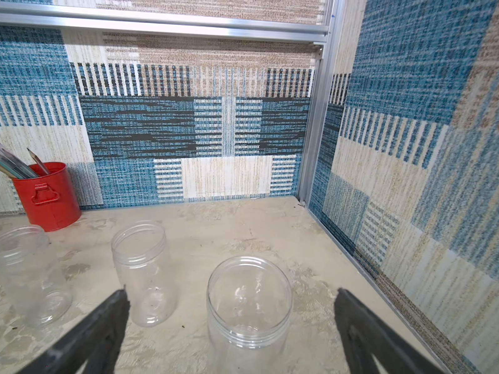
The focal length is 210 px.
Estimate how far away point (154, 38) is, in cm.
45.3
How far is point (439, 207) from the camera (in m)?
0.286
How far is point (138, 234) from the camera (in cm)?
26.7
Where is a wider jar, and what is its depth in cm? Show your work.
Pixel: (138, 244)
Edge pixels: (133, 224), (157, 323)
Apparent size = √((157 - 133)² + (323 - 224)²) = 102 px
Real size ≈ 13.1 cm
Depth = focal length × real size / apparent size = 210 × 13.1 / 102 = 27.0 cm
